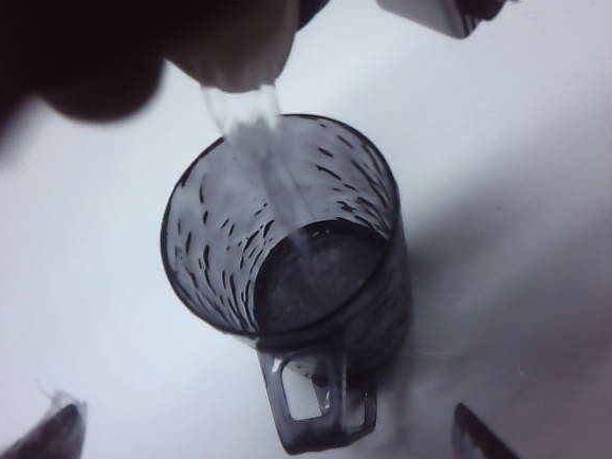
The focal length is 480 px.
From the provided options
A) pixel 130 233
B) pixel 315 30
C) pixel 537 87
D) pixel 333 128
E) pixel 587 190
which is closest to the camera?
pixel 333 128

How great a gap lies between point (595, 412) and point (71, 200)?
0.301 m

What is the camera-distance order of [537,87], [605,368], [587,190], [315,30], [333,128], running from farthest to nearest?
[315,30], [537,87], [587,190], [605,368], [333,128]

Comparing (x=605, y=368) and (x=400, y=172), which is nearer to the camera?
(x=605, y=368)

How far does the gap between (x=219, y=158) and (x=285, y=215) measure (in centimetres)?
5.5

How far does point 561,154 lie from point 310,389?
16.6 centimetres

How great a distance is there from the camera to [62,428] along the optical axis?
3.46 inches

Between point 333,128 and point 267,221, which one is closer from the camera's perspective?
point 333,128

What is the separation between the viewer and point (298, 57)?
30.9 cm

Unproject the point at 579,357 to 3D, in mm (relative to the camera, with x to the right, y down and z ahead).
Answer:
(112, 52, 196)

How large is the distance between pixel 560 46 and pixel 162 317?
260 millimetres

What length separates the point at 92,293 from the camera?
27.1 centimetres

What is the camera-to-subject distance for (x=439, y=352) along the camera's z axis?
0.211 metres

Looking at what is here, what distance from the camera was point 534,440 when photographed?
18.8 centimetres

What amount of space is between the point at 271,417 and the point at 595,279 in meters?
0.154

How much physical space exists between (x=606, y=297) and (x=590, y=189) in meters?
0.052

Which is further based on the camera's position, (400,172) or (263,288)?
(400,172)

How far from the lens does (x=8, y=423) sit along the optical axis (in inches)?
9.83

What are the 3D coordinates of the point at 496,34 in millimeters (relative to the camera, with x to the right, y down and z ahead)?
(109, -112, 277)

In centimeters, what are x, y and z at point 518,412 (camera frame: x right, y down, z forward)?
(8.5, 7.4, 19.3)

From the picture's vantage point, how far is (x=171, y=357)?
24.2cm

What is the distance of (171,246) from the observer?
0.156 m

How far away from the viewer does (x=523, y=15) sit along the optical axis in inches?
10.94
